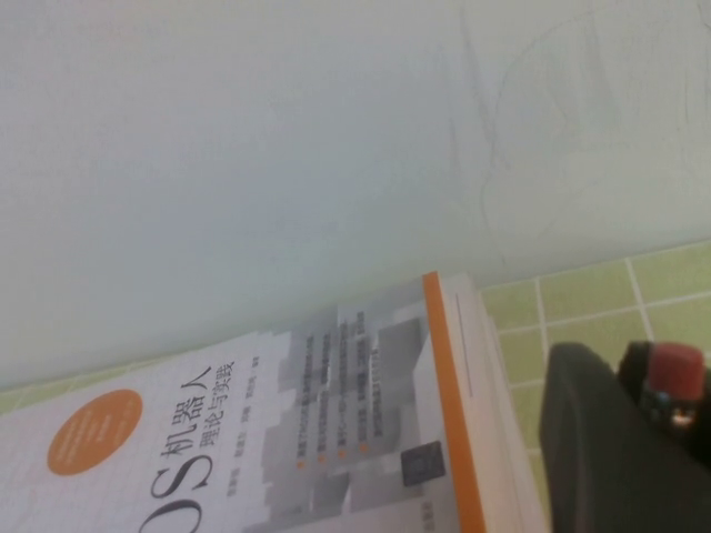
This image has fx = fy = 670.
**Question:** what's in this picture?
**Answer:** a book with chinese writing on its cover lies on a surface in front of a plain wall, with a dark blurry object with a red tip at the right edge.

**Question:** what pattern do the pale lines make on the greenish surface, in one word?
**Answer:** grid

**Question:** Check whether the distance from the camera to the surface at column 663, row 225 is below 8 inches.
**Answer:** no

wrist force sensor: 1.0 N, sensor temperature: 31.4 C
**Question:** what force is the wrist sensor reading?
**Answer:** it reads 1.0 N

**Question:** If you measured straight from the pale wall at pixel column 278, row 144 to the surface at column 170, row 50 with a ruler, what would you get?
**Answer:** 2.8 inches

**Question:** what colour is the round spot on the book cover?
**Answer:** it's orange.

